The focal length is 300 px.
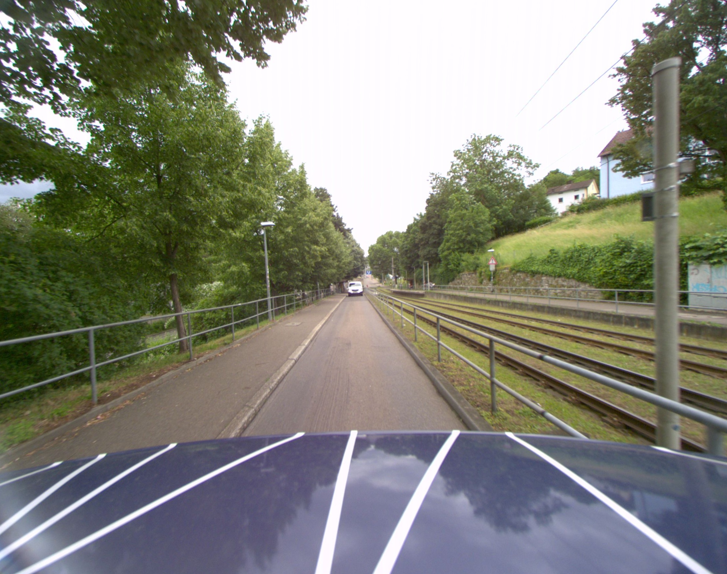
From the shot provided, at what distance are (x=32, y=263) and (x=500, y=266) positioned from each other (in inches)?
1120

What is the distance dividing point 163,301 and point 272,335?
3.16 metres

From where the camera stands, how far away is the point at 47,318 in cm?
381

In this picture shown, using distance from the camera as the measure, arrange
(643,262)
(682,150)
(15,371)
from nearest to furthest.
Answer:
1. (682,150)
2. (15,371)
3. (643,262)

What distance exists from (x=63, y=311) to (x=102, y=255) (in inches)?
104

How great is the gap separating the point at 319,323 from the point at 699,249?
14373mm

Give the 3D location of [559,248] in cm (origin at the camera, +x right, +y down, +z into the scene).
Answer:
(1250, -246, 1962)

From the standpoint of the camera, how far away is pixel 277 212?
542 inches

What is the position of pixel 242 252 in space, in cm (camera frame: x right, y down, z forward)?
(-566, -162, 1383)

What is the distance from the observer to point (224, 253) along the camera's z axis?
13318mm

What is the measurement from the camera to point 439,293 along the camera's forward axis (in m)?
35.9

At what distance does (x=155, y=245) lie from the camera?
19.2 ft

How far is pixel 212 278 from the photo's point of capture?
9419mm

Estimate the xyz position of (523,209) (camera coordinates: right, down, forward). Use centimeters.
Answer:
(2402, -1179, 4605)

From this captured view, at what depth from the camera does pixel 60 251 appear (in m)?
4.96

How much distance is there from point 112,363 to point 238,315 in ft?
37.6

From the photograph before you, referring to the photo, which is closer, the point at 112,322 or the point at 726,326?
the point at 112,322

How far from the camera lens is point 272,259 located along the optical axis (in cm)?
1446

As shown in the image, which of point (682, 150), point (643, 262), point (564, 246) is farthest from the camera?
point (564, 246)

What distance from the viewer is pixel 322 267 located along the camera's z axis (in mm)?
22381

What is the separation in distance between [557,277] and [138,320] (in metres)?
21.5

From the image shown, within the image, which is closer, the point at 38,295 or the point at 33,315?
the point at 33,315

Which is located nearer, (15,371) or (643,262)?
(15,371)
